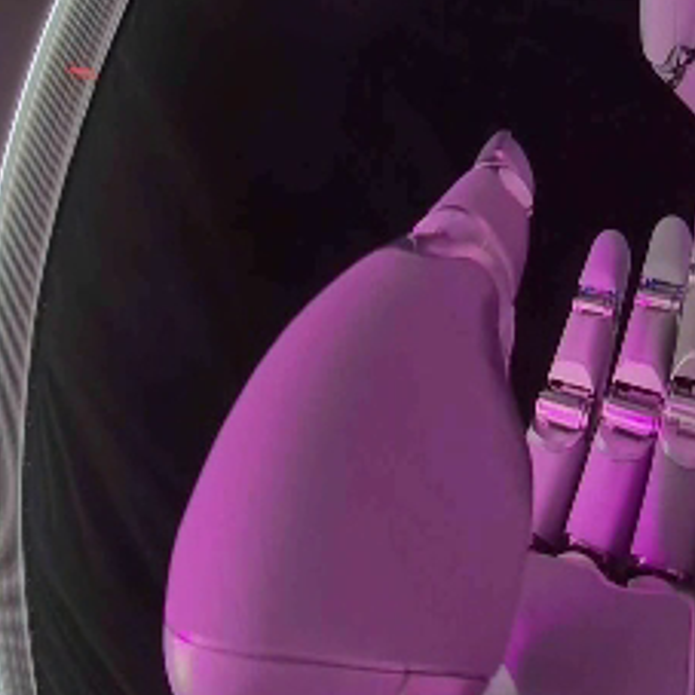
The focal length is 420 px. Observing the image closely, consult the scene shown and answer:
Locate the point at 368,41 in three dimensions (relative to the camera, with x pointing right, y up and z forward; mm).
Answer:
(15, 404, 622)

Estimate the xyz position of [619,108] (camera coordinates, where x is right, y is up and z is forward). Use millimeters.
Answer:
(362, 268, 445)

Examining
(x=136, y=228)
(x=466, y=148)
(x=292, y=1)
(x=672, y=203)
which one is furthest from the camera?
(x=136, y=228)

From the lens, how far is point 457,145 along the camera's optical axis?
0.554m

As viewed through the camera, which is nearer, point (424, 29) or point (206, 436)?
point (424, 29)

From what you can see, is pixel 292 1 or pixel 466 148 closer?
pixel 466 148

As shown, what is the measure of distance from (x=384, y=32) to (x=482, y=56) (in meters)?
0.174

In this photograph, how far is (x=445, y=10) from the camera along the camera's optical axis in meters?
0.563

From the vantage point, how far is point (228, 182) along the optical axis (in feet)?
2.443

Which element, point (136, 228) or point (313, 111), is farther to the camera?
point (136, 228)

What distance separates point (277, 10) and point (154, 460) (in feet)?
2.453

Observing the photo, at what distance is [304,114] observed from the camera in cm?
67.3

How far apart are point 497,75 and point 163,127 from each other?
2.278ft

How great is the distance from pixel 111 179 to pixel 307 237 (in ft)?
1.931

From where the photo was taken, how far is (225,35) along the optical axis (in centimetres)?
76.7

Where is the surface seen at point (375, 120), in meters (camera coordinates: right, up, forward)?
(0.033, 0.281, 0.614)

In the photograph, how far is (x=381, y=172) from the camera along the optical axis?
0.609 m

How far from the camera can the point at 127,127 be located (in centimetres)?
89.3

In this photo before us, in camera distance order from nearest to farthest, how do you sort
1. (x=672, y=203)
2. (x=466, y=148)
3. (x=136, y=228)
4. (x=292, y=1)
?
(x=672, y=203) → (x=466, y=148) → (x=292, y=1) → (x=136, y=228)

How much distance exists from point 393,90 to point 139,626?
1059 millimetres

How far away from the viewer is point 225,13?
0.772 m

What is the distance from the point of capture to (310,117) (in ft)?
2.190

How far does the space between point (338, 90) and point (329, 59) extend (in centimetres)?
5.7
